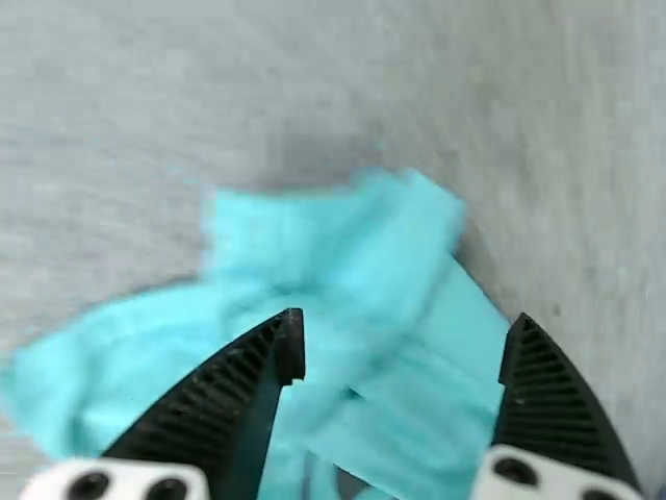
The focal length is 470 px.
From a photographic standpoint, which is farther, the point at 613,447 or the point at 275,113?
the point at 275,113

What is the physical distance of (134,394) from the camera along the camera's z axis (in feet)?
0.721

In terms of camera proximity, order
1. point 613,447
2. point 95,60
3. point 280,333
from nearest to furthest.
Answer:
point 613,447
point 280,333
point 95,60

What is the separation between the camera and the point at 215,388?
98 millimetres

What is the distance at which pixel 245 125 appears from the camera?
0.726 ft

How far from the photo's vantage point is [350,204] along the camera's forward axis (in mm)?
220

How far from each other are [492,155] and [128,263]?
0.602ft

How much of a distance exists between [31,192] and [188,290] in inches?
3.40

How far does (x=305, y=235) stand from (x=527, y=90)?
0.125 meters

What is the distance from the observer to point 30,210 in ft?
0.734

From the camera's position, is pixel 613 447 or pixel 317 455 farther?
pixel 317 455

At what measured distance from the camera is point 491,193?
0.233m

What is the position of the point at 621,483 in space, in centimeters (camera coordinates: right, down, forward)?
(4.4, 3.5, 6.9)

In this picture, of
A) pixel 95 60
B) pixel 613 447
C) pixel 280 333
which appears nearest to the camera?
pixel 613 447

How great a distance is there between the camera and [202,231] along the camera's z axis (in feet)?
0.751

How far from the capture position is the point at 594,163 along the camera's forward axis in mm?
232

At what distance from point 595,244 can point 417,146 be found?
0.104 meters

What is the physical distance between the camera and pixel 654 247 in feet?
0.793

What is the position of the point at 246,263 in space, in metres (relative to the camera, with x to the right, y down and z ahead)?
(-0.035, 0.009, 0.221)

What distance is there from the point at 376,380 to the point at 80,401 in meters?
0.139

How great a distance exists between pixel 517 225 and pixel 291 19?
0.478ft

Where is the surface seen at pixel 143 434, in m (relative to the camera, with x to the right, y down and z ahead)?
(-0.032, 0.034, 0.086)

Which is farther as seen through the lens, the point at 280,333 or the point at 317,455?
the point at 317,455
